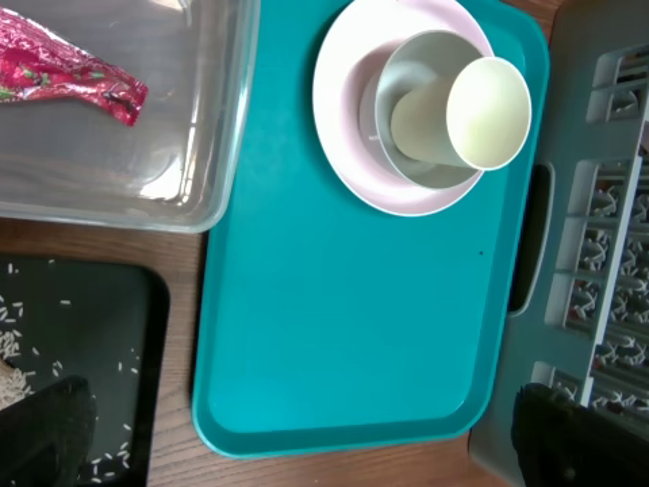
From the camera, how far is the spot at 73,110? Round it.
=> 11 in
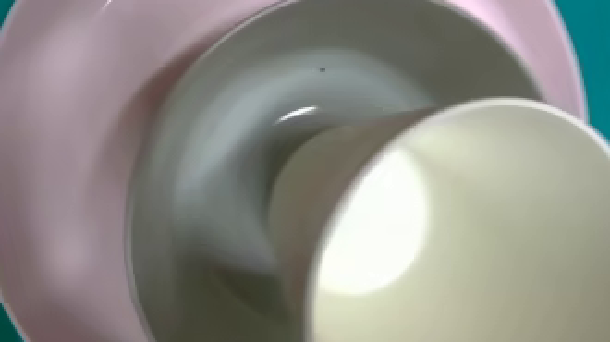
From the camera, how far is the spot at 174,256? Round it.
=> 7 in
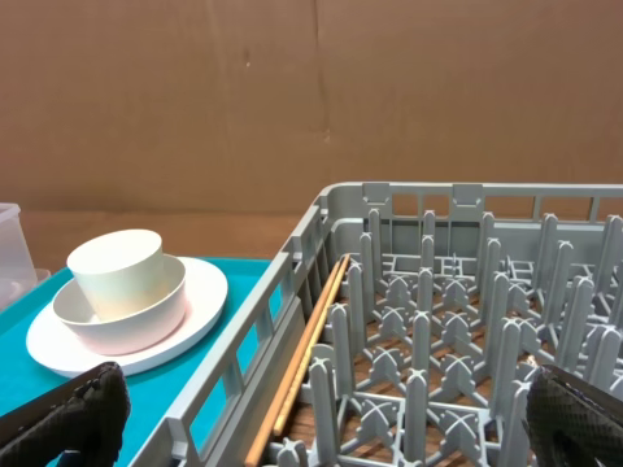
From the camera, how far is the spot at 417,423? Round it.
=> 9 in
